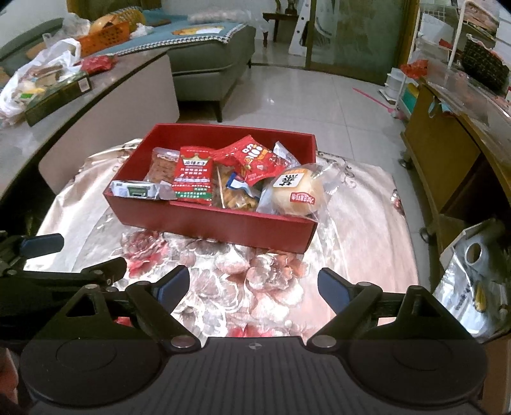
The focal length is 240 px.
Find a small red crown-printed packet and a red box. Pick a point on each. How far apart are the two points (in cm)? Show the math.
Small red crown-printed packet: pixel (192, 185), depth ≈ 32.0 cm
Red box: pixel (288, 234), depth ≈ 27.6 cm
Gap in the image plane ≈ 14.0 cm
Depth gap = 32.0 − 27.6 = 4.4 cm
Straight-line distance = √(gap in the image plane² + depth gap²) = √(14.0² + 4.4²) = 14.7 cm
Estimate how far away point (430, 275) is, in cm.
54.8
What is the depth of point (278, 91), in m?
1.232
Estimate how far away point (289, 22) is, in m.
1.938
